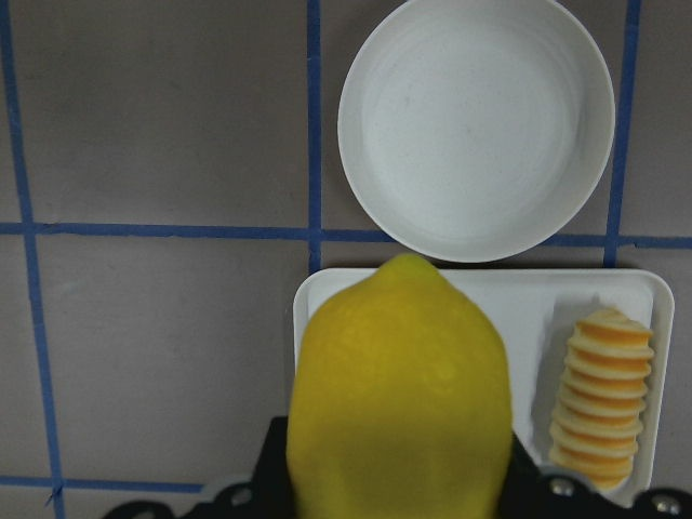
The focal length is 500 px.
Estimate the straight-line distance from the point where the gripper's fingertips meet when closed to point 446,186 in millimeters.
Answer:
266

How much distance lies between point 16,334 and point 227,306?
188 millimetres

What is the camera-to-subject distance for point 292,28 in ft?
1.23

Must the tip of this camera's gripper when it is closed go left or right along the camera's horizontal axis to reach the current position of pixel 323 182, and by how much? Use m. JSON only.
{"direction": "left", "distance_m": 0.031}

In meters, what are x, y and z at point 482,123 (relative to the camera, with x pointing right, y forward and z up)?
(0.102, 0.382, 0.103)

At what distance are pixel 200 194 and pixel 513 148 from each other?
0.25 meters

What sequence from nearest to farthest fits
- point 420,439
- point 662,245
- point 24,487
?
point 420,439, point 662,245, point 24,487

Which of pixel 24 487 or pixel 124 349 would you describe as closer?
pixel 124 349

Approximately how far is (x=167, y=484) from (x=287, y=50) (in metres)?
0.39

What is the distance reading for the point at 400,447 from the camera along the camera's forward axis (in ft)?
0.39

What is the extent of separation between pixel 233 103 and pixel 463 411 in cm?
33.1

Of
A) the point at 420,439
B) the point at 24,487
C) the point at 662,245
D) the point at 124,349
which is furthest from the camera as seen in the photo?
the point at 24,487

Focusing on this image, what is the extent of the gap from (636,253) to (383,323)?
13.93 inches

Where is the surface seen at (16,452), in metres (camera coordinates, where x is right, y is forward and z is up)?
(-0.305, 0.459, -0.178)

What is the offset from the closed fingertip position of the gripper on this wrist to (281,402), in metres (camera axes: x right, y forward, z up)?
(-0.070, 0.279, -0.067)

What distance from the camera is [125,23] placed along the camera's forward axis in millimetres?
378

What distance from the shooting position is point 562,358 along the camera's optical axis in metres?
0.42

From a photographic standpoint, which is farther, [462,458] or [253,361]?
[253,361]

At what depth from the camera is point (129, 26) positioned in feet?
1.24

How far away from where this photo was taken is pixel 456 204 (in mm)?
394

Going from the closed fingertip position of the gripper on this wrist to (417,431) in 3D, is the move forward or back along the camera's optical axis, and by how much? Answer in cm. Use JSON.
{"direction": "back", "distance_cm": 4.2}

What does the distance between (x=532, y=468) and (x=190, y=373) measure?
367 mm

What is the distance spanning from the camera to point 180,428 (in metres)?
0.45

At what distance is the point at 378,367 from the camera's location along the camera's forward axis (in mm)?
122

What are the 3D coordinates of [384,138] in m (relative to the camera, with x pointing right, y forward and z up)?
(0.028, 0.384, 0.092)

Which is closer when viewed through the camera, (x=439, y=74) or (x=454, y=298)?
(x=454, y=298)

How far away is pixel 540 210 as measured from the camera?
1.273 feet
